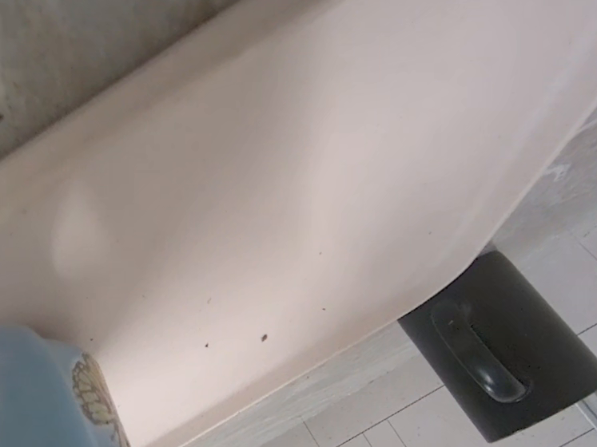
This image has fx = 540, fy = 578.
**Can you tell how far the point at column 343, row 54 is from the camera, in m?**
It's 0.111 m away.

**Can you tell how far the point at column 393, row 83 is from the camera, in m?**
It's 0.132 m away.

**Can you tell how far the point at column 339, row 283 is from the camera, in m?**
It's 0.261 m away.

**Can you tell how far the point at column 308, row 274 is from the camera, in m?**
It's 0.222 m away.

**Can you tell how far the point at column 575, row 38 is from the camera, in m?**
It's 0.179 m away.

**Can you tell how far the point at column 405, row 437 is from the camera, in m?**
It's 0.801 m away.

**How much distance lies between the point at column 339, row 283 and the point at column 405, row 437, point to point, in m?**
Roughly 0.607 m in a straight line.

**Estimate the distance from the camera to the point at column 240, row 206. [m]**
The point at column 240, row 206 sits about 0.132 m away.

